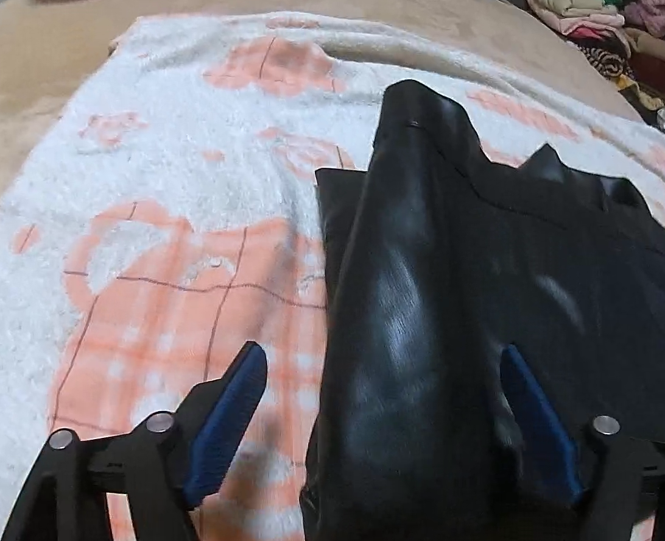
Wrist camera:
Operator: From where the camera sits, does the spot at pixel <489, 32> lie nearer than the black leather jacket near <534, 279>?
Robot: no
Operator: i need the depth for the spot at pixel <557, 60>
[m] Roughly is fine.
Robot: 0.75 m, roughly.
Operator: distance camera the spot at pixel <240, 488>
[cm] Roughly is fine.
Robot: Around 13 cm.
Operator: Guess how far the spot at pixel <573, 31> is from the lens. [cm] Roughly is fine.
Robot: 108 cm.
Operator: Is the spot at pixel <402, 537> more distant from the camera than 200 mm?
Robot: no
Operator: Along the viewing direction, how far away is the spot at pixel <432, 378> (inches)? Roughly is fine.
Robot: Roughly 5 in.
